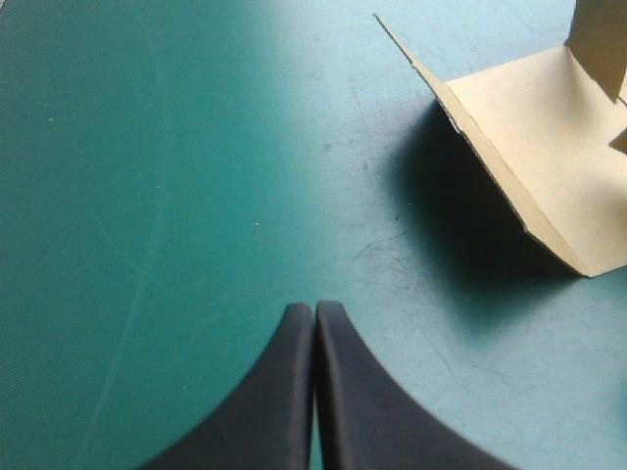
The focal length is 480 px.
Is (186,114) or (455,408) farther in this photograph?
(186,114)

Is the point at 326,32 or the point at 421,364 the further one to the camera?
the point at 326,32

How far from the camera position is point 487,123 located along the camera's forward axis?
36.0 centimetres

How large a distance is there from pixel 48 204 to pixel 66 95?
0.13 meters

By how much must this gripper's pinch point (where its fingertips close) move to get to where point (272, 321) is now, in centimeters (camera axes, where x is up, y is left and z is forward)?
(-3.4, 2.3, 16.6)

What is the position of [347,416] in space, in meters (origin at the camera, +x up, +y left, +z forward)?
(-0.030, -0.005, 0.071)

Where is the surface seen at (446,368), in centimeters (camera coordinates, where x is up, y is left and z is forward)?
(-8.4, -7.3, 26.1)

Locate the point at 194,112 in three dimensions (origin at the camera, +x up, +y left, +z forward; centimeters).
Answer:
(8.3, 9.6, 40.5)

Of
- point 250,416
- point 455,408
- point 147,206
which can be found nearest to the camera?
point 250,416

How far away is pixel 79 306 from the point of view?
306 millimetres

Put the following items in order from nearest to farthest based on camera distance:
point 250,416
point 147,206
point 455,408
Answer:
point 250,416 → point 455,408 → point 147,206

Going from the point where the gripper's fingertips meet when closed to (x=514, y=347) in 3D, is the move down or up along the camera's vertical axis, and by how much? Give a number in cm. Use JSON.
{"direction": "down", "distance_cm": 4.2}

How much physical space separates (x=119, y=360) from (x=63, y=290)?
0.07 m

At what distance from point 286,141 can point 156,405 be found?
0.20 metres

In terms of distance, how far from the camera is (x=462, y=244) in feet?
1.00

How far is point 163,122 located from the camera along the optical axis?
1.315 ft

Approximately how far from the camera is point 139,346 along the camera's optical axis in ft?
0.94

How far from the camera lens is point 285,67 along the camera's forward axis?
0.43 metres

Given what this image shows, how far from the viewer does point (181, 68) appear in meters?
0.44

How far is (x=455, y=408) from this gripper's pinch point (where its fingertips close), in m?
0.16

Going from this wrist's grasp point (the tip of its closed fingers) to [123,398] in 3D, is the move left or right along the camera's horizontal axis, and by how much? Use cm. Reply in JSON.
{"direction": "left", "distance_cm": 10.4}

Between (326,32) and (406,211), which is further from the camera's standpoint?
(326,32)

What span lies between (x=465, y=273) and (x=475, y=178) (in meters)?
0.07

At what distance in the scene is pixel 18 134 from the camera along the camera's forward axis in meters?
0.41

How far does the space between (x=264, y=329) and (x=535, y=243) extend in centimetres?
17.3

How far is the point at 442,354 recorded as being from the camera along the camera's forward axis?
265 millimetres

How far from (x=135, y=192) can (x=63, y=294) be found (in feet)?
0.28
